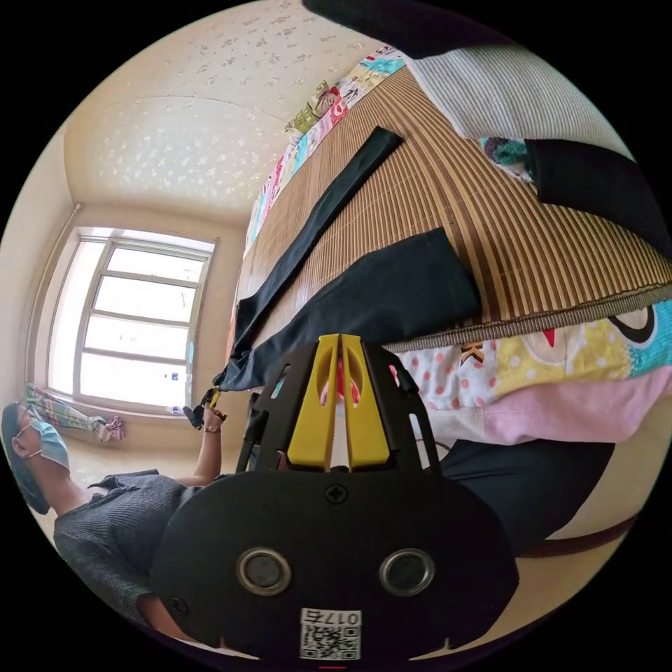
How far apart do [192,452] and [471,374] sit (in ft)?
7.034

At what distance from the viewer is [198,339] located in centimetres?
155.8

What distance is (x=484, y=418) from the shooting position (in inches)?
5.02

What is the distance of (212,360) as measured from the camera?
1619 millimetres

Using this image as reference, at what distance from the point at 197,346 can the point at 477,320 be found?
6.465ft

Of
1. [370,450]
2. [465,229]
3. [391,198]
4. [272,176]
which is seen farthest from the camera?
[272,176]

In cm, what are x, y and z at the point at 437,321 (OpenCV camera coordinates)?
(9.4, -1.8, 16.1)

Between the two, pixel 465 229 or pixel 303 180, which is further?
pixel 303 180

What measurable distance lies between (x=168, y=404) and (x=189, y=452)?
486 mm

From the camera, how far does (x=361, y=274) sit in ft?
0.757

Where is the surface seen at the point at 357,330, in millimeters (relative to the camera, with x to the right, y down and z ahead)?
(28, -14, 230)

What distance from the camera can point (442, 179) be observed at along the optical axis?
16.4cm

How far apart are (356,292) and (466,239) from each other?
13.9 centimetres

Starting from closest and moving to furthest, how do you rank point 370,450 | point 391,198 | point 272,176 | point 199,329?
point 370,450
point 391,198
point 272,176
point 199,329

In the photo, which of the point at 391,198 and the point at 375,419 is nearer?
the point at 375,419

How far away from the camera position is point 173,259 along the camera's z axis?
1.569 metres

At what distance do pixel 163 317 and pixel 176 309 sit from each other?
161mm

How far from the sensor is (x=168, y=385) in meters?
1.419

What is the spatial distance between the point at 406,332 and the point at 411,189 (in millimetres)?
194

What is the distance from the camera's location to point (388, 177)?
0.762 ft

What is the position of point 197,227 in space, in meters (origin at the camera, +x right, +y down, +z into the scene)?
(-1.419, -1.190, 1.547)

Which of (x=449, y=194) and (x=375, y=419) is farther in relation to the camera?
(x=449, y=194)

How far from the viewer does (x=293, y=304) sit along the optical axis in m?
0.429
